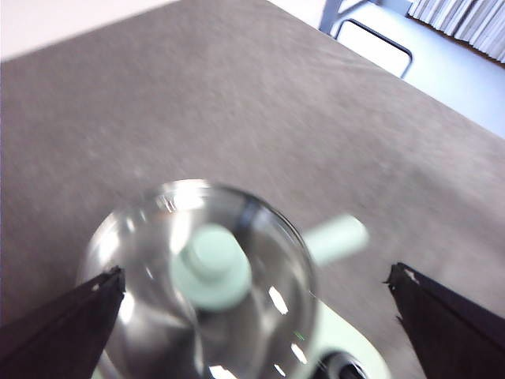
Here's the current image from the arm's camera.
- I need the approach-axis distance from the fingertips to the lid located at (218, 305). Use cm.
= 7.5
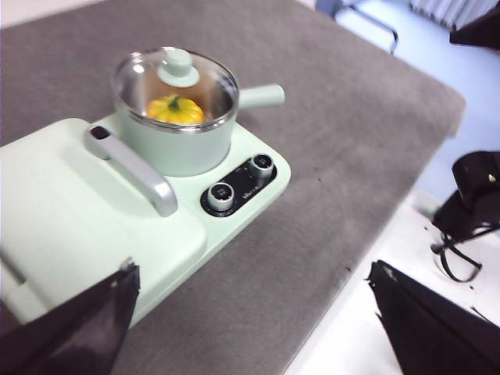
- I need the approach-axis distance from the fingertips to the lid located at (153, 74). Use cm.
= 36.9
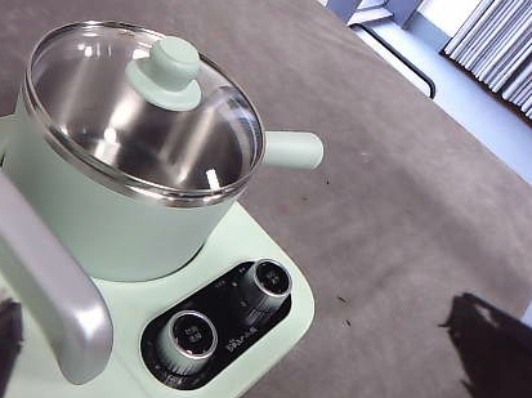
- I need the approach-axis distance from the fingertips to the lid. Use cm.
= 23.7
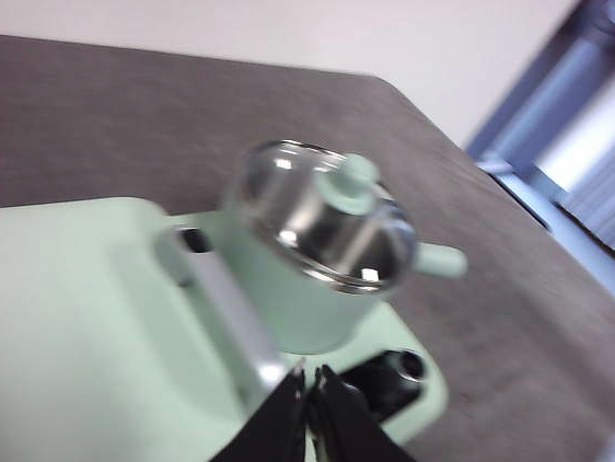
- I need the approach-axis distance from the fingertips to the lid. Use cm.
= 25.1
